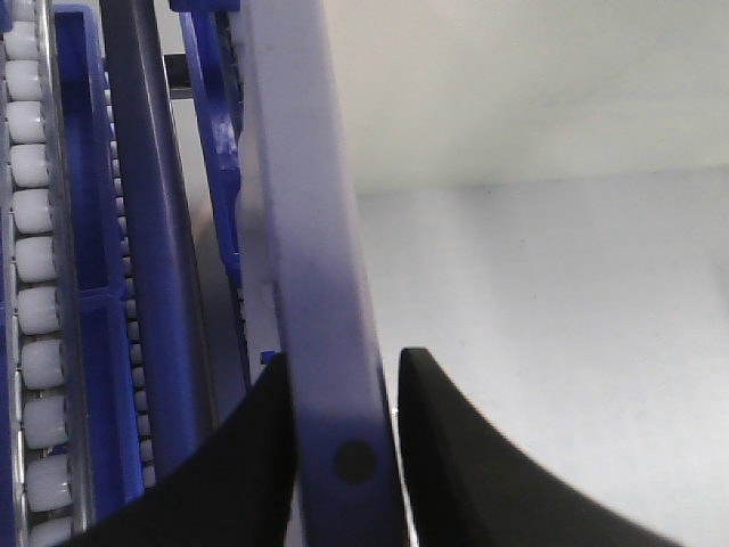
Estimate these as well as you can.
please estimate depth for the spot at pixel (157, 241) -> 31.1 centimeters or so.
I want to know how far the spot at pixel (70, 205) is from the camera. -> I'd estimate 36.5 centimeters.
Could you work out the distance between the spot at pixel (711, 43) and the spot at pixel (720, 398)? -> ~20.3 centimeters
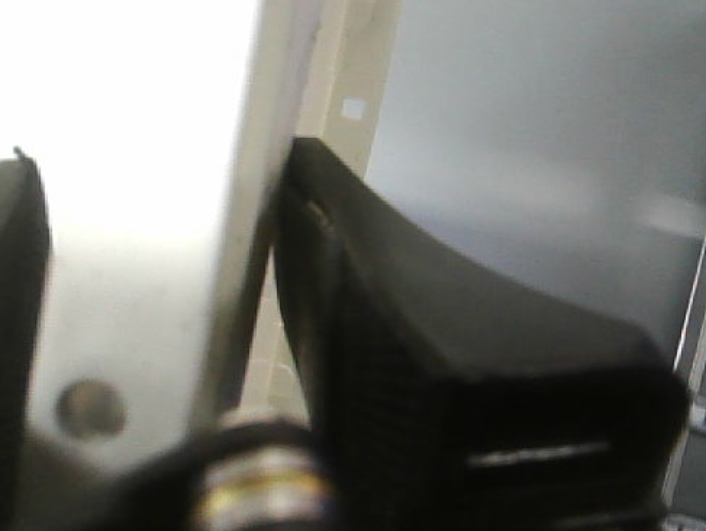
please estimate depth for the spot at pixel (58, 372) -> 9.7 centimeters or so.
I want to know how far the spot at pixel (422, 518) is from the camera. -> I'd estimate 6.2 centimeters.
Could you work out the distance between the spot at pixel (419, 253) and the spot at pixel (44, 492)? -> ~5.9 centimeters
